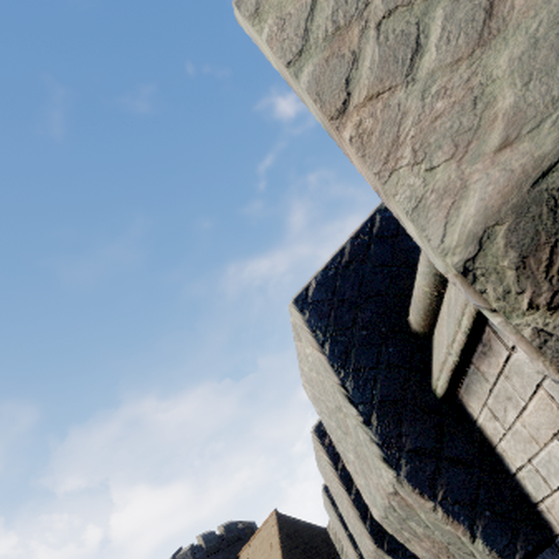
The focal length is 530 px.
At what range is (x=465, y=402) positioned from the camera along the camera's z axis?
2715 millimetres

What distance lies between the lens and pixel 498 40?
39.7 inches

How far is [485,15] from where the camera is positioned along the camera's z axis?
3.39ft

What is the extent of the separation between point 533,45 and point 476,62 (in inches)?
4.7

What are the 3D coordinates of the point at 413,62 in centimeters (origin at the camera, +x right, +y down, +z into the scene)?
(31, -50, 115)

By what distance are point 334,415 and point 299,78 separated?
2.52 meters

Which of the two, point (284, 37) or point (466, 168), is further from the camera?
point (284, 37)

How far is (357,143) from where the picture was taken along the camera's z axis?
4.12ft

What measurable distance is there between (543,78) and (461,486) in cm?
220

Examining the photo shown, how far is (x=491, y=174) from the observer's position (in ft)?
3.28

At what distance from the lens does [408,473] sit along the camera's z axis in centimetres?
266

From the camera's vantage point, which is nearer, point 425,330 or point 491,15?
point 491,15

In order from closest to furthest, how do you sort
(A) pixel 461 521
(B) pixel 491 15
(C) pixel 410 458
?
(B) pixel 491 15, (A) pixel 461 521, (C) pixel 410 458

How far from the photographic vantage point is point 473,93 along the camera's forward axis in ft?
3.42

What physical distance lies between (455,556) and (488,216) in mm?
2550

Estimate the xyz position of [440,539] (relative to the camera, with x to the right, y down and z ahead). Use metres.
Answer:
(0.89, 1.39, 2.87)

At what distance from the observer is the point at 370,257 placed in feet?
11.1

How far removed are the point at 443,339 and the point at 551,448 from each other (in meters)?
0.67

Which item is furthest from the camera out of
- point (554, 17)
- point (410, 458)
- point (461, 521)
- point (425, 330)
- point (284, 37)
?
point (425, 330)

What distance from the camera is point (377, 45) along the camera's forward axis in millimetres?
1235

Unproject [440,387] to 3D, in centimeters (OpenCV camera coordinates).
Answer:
(86, 55, 271)

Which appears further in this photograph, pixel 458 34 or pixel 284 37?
pixel 284 37

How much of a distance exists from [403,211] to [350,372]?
195 centimetres
